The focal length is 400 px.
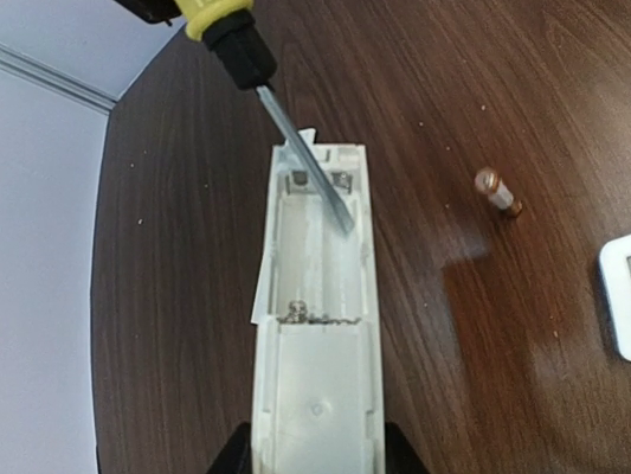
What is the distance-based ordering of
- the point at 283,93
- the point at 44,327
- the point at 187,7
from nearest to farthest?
the point at 187,7 → the point at 283,93 → the point at 44,327

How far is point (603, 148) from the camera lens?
168 mm

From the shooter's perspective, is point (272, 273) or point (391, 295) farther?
point (391, 295)

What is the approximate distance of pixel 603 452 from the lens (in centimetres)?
13.4

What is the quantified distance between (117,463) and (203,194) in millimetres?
333

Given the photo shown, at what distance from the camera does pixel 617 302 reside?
138 millimetres

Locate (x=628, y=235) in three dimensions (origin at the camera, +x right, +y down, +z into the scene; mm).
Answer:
(151, -1, 152)

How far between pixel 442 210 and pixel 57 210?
1.948 ft

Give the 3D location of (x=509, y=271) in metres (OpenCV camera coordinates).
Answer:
(0.100, 0.018, 0.188)

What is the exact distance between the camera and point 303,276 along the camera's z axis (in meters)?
0.10

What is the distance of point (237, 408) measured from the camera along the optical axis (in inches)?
11.10

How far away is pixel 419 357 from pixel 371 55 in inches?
8.68

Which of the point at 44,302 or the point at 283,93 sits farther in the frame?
the point at 44,302

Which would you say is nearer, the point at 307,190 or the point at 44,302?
the point at 307,190

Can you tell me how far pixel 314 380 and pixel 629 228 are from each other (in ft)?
0.56

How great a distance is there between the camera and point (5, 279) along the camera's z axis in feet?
1.46

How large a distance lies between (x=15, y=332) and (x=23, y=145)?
1.037 feet

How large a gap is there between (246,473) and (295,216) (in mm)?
70

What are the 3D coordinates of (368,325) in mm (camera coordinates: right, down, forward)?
(13, 21, 92)

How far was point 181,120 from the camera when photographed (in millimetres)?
455

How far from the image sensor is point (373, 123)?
267 mm

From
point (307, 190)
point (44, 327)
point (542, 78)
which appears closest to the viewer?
point (307, 190)

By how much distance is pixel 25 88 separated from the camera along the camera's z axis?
1.873 ft
